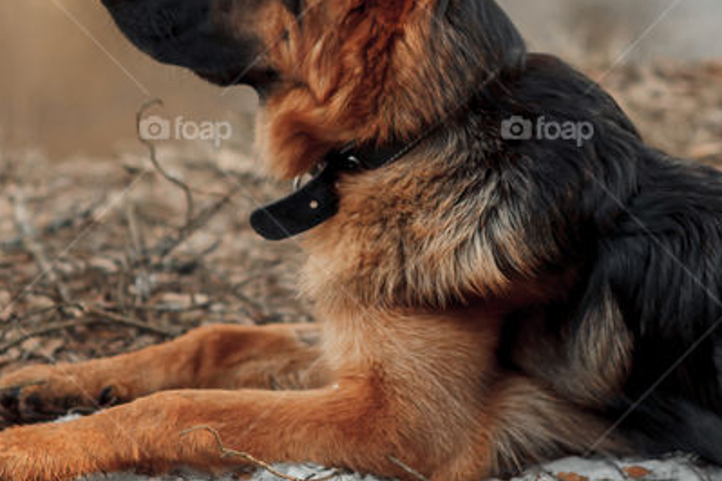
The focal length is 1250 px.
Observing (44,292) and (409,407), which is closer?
(409,407)

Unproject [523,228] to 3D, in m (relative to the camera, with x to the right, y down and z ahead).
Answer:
(0.51, -0.04, 3.87)

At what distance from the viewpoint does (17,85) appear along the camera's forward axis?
54.7 feet

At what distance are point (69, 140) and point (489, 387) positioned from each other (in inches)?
459

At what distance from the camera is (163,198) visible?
669 centimetres

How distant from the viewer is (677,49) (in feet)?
28.4

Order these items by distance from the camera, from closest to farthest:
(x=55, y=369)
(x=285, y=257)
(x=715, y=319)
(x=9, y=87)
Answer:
1. (x=715, y=319)
2. (x=55, y=369)
3. (x=285, y=257)
4. (x=9, y=87)

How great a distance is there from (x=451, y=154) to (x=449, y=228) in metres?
0.25

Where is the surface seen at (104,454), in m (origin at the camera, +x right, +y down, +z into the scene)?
(-0.76, 0.64, 3.91)

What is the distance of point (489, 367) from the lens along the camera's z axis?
13.3 feet

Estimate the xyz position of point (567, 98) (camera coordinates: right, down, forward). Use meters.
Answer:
(0.68, -0.47, 4.03)

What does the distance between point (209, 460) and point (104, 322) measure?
60.6 inches

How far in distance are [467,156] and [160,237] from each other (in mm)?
2424

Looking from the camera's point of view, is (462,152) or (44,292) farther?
(44,292)

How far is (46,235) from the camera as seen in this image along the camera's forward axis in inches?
240

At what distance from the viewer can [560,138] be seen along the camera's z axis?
3955 mm

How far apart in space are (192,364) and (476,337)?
1141 millimetres

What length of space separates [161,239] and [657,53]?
3.85 meters

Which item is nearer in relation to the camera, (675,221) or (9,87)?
(675,221)

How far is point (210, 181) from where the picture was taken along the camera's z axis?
6891 mm

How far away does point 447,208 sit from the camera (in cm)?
394

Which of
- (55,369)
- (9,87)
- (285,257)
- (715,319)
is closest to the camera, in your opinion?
(715,319)

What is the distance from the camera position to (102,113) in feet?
54.0
